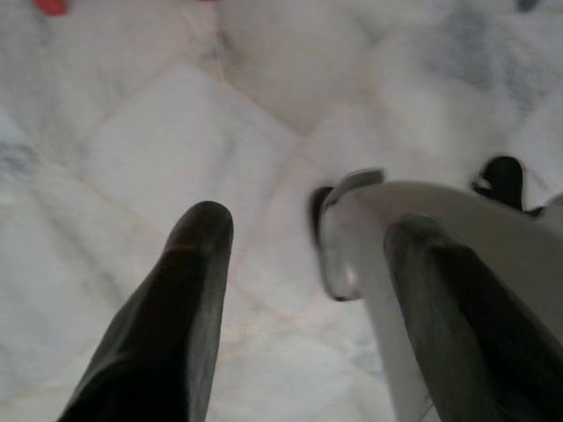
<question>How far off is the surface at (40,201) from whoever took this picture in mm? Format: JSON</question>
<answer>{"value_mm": 663}</answer>
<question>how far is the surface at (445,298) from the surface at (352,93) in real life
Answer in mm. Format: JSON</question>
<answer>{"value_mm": 582}</answer>
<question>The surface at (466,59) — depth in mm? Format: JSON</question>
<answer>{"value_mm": 587}</answer>
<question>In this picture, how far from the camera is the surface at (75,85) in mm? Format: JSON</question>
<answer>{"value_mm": 630}</answer>
